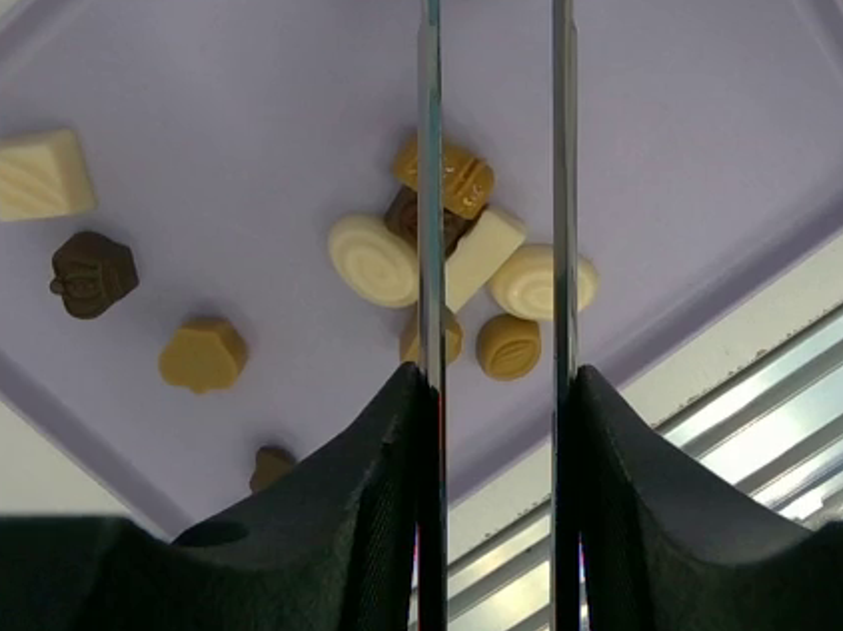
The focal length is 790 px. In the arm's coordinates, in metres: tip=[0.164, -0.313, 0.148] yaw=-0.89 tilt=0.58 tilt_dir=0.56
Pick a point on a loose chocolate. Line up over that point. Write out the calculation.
Loose chocolate: at (454, 260)
Spot straight below the gripper: (473, 245)
Gap right in the image ~ -0.007 m
Gap up in the image ~ -0.005 m
Image right, in the arm's axes = (cos(yaw), sin(yaw)) = (cos(-0.89), sin(-0.89)) = (0.629, -0.777)
Image up, in the arm's axes = (-sin(yaw), cos(yaw)) = (0.777, 0.629)
Move = gap right * image right + gap up * image up = -0.007 * (0.629, -0.777) + (-0.005) * (0.777, 0.629) = (-0.008, 0.002) m
New position = tip + move = (0.164, -0.313) + (-0.008, 0.002) = (0.156, -0.311) m
Length of the move = sqrt((-0.008)**2 + 0.002**2) = 0.008 m
Lined up to begin with (within 0.02 m)? 0.008 < 0.02, so yes
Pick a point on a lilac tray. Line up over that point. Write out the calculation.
Lilac tray: at (736, 50)
Spot straight below the gripper: (473, 245)
Gap right in the image ~ 0.089 m
Gap up in the image ~ 0.062 m
Image right, in the arm's axes = (cos(yaw), sin(yaw)) = (cos(-0.89), sin(-0.89)) = (0.629, -0.777)
Image up, in the arm's axes = (-sin(yaw), cos(yaw)) = (0.777, 0.629)
Move = gap right * image right + gap up * image up = 0.089 * (0.629, -0.777) + 0.062 * (0.777, 0.629) = (0.104, -0.030) m
New position = tip + move = (0.164, -0.313) + (0.104, -0.030) = (0.268, -0.343) m
Length of the move = sqrt(0.104**2 + (-0.030)**2) = 0.108 m
Lined up to begin with (within 0.02 m)? 0.108 >= 0.02, so no
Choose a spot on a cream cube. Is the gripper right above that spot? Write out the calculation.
Cream cube: at (34, 174)
Spot straight below the gripper: (473, 245)
Gap right in the image ~ -0.137 m
Gap up in the image ~ 0.025 m
Image right, in the arm's axes = (cos(yaw), sin(yaw)) = (cos(-0.89), sin(-0.89)) = (0.629, -0.777)
Image up, in the arm's axes = (-sin(yaw), cos(yaw)) = (0.777, 0.629)
Move = gap right * image right + gap up * image up = -0.137 * (0.629, -0.777) + 0.025 * (0.777, 0.629) = (-0.067, 0.122) m
New position = tip + move = (0.164, -0.313) + (-0.067, 0.122) = (0.097, -0.191) m
Length of the move = sqrt((-0.067)**2 + 0.122**2) = 0.139 m
Lined up (within 0.02 m)? 0.139 >= 0.02, so no
